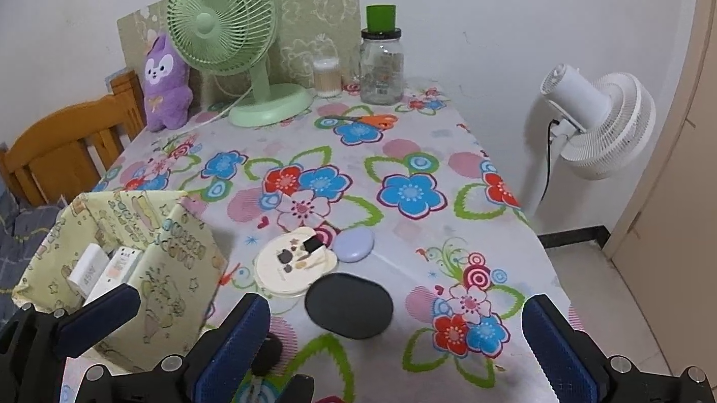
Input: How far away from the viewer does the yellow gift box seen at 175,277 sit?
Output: Roughly 0.198 m.
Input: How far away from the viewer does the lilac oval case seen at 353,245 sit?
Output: Roughly 0.300 m.
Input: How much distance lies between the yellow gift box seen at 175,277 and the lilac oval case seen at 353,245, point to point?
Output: Close to 0.168 m.
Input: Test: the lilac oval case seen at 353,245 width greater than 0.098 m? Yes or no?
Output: no
